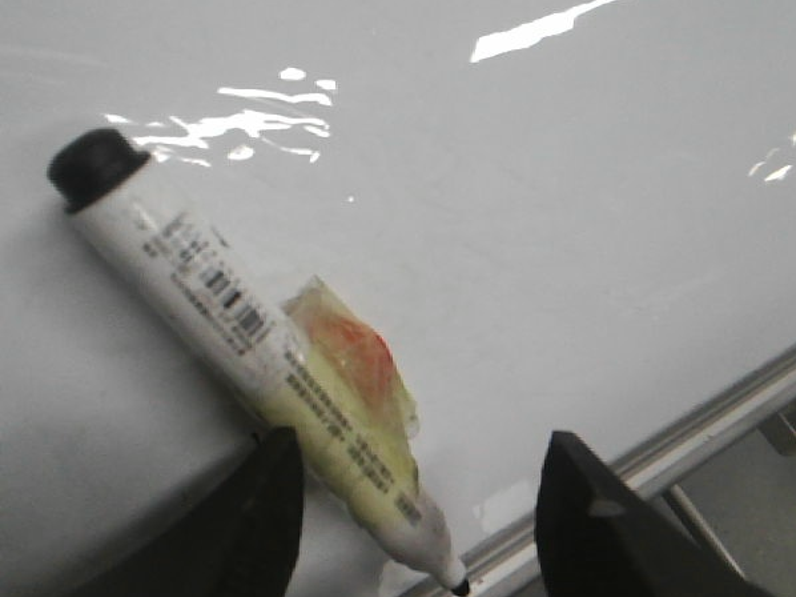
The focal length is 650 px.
How big is the sideways gap from the hand to the marker at pixel (253,335), and which way? Answer: Roughly 29mm to the left for the marker at pixel (253,335).
What is the depth gap between the gripper fingertips and the marker at pixel (253,335), along the approach direction only? Answer: Around 6mm to go.
Vertically, in the tool's frame, how far is it from the tool tip's line to the marker at pixel (253,335)? Answer: 25mm up in the tool frame.
